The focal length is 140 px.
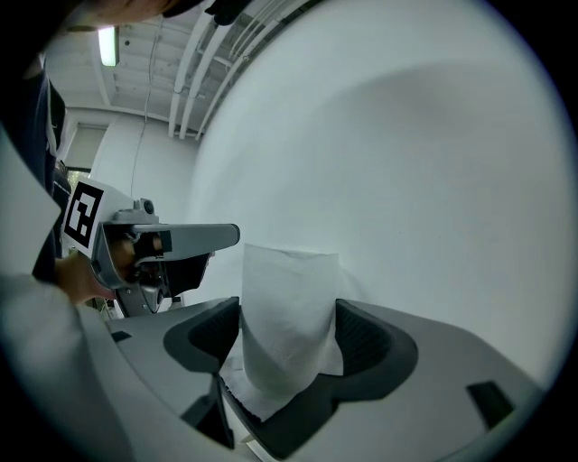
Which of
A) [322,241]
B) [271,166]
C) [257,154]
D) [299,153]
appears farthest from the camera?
[257,154]

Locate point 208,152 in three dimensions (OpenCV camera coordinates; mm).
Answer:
(-509, -498, 720)

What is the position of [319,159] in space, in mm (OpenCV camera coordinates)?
(33, -78, 136)

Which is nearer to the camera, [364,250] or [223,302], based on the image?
[223,302]

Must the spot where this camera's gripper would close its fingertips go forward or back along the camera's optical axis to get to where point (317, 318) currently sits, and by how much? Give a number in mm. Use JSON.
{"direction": "back", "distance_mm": 22}

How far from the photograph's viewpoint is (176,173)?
1.331 m

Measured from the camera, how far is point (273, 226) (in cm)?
18.1

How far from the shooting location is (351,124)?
10.9cm

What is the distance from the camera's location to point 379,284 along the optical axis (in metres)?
0.087

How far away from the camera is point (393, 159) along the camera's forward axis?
8.4cm

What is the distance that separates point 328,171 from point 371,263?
0.309 feet

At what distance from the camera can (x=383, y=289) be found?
0.085 meters

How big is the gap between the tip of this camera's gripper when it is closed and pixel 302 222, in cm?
7.7

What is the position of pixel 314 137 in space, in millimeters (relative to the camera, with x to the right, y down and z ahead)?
(31, -111, 142)

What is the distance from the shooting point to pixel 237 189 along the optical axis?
0.278m

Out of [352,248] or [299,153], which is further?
[299,153]

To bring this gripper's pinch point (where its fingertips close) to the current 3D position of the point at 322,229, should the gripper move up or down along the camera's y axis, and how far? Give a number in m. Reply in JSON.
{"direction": "up", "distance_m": 0.055}

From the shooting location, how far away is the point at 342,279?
10.9 cm

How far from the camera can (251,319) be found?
84 mm

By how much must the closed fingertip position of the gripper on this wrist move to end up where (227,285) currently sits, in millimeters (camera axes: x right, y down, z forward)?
(-131, 69, 173)

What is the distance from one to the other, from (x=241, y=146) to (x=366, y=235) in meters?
0.346

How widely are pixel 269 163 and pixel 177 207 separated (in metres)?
1.692

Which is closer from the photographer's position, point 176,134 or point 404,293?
point 404,293

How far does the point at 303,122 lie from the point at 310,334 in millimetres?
233

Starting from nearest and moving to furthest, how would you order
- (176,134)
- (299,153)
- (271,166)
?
(299,153) < (271,166) < (176,134)

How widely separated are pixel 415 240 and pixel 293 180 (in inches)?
5.41

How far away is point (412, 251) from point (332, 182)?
0.291 ft
